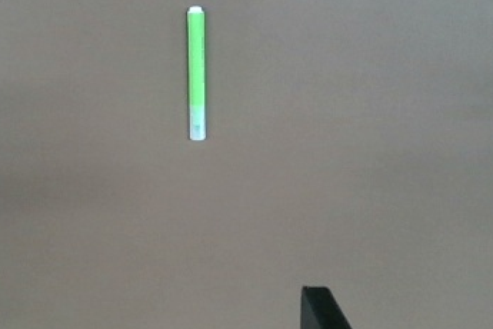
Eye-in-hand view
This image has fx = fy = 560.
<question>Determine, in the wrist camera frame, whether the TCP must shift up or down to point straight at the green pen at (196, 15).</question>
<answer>up</answer>
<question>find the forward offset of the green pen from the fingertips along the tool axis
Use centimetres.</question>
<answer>38.5 cm</answer>
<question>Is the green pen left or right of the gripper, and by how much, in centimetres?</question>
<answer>3.1 cm right</answer>
